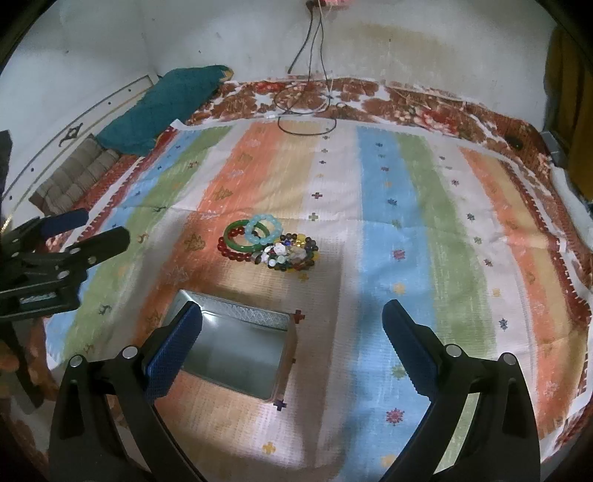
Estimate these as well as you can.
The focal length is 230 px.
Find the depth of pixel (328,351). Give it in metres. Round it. 0.25 metres
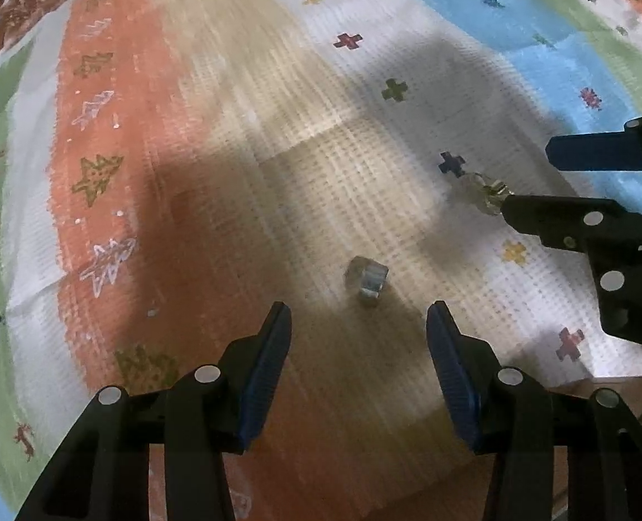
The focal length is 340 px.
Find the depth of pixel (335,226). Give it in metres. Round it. 0.16 metres
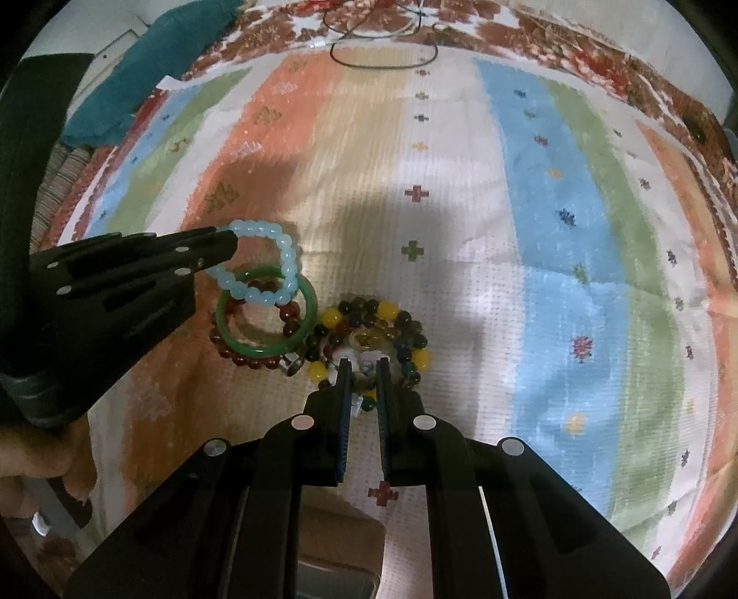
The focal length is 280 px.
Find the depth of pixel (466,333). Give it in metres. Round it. 0.18 metres
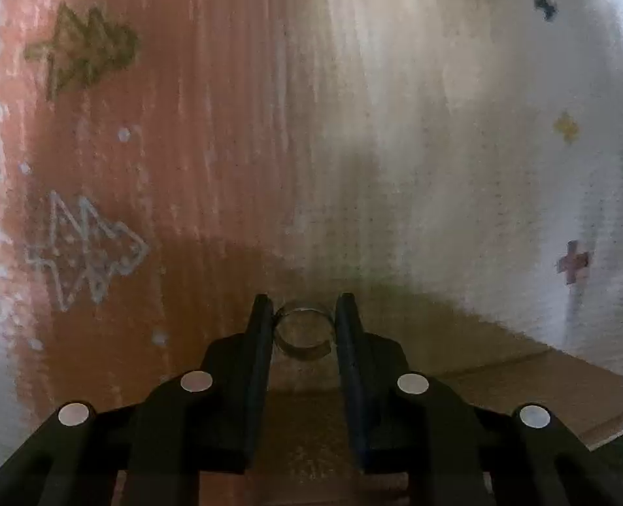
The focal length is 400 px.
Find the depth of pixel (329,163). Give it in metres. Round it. 0.13 metres
